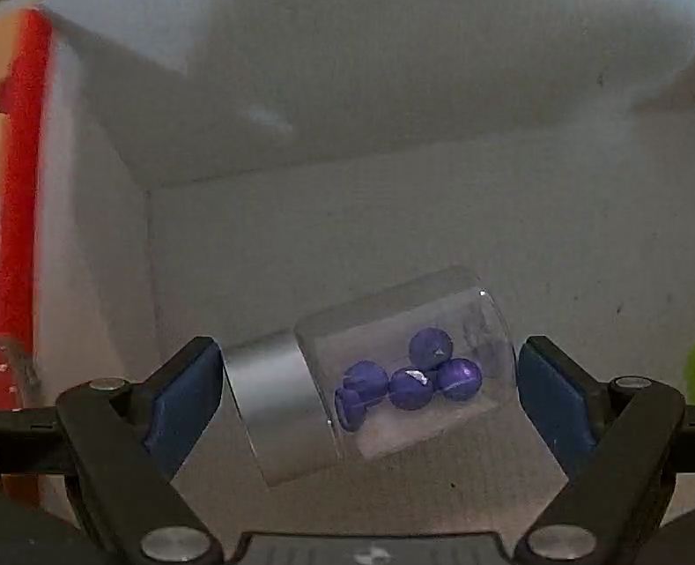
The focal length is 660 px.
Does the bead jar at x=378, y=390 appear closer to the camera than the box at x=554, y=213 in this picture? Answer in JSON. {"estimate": true}
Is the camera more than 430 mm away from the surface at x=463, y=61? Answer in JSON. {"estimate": false}
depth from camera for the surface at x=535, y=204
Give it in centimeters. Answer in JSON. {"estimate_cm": 24.0}
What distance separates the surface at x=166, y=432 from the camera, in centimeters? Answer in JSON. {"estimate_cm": 11.2}
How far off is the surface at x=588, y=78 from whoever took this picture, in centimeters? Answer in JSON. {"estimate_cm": 22.6}
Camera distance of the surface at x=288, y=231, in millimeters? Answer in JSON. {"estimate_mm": 241}
